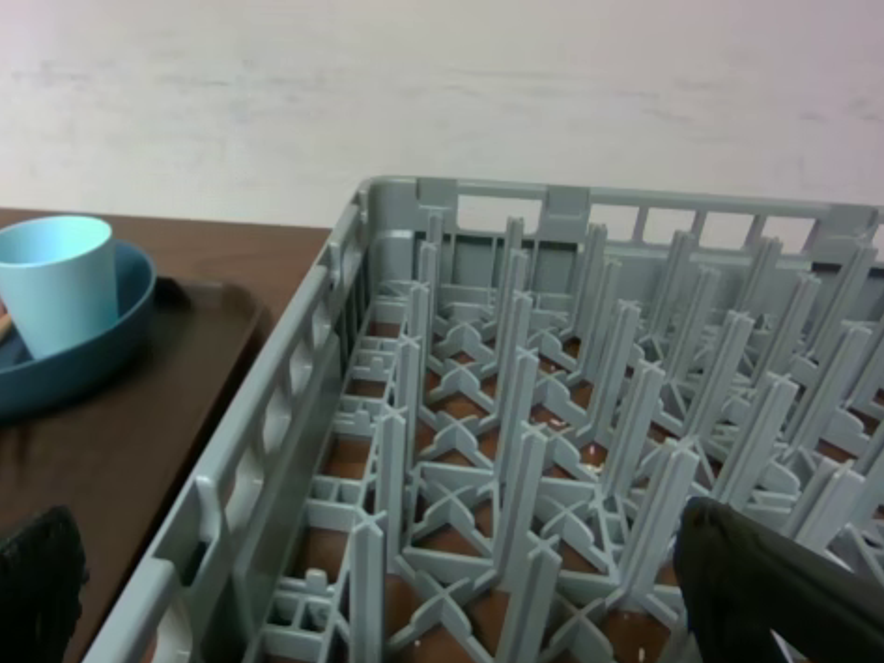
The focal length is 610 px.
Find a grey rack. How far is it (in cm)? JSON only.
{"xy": [516, 329], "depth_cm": 33.7}
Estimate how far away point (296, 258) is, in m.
0.556
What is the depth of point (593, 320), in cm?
38.8
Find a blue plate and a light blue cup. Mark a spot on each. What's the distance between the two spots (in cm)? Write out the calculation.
Blue plate: at (10, 385), depth ~ 33.7 cm
Light blue cup: at (64, 305), depth ~ 36.1 cm
Offset in the image plane ~ 5.0 cm
Depth offset = 36.1 - 33.7 = 2.4 cm
Distance = sqrt(offset in the image plane**2 + depth offset**2) = sqrt(5.0**2 + 2.4**2) = 5.5 cm
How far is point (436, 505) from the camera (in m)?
0.289
